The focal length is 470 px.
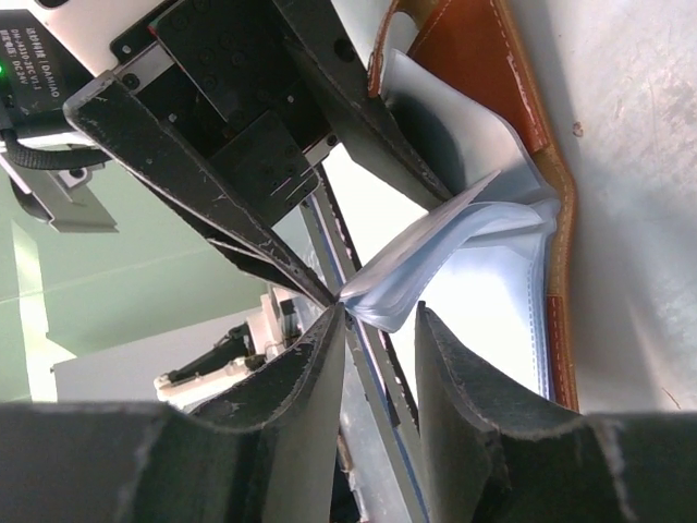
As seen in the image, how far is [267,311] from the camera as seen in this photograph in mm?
1168

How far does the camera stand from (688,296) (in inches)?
3.98

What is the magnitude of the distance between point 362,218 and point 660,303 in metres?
0.244

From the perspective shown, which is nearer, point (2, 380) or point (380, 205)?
point (380, 205)

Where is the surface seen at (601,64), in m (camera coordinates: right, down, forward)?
(0.061, -0.047, 0.108)

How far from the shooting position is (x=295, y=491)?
0.063 metres

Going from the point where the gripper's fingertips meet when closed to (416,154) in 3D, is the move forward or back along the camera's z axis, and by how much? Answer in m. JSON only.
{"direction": "forward", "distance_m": 0.031}

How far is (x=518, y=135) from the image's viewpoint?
0.137 m

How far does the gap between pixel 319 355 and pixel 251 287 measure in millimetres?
2069

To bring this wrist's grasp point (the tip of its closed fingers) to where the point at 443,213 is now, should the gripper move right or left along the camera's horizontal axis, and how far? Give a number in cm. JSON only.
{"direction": "right", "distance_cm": 2.1}

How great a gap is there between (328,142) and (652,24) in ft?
0.512

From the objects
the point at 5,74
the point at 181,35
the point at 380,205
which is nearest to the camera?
the point at 181,35

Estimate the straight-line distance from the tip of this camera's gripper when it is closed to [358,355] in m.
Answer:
0.307

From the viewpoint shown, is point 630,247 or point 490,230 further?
point 490,230

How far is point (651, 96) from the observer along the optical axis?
98 mm

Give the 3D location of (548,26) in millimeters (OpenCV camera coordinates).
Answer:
(54, -63, 121)

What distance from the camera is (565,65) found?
0.119 meters

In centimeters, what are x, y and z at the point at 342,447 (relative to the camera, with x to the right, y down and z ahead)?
(-0.8, 28.6, 72.4)

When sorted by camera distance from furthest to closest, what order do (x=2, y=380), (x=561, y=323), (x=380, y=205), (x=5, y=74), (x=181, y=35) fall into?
(x=2, y=380) > (x=380, y=205) > (x=5, y=74) > (x=181, y=35) > (x=561, y=323)

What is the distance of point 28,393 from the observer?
2.149 metres

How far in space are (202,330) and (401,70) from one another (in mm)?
2194

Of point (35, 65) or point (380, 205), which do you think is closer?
point (35, 65)

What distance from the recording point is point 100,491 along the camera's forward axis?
0.031m

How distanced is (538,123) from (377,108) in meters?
0.068

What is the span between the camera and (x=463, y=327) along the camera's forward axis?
0.221 meters

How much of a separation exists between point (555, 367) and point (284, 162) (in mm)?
142

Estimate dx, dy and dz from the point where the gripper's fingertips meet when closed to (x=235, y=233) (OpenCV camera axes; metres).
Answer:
(-0.051, -0.027, 0.028)
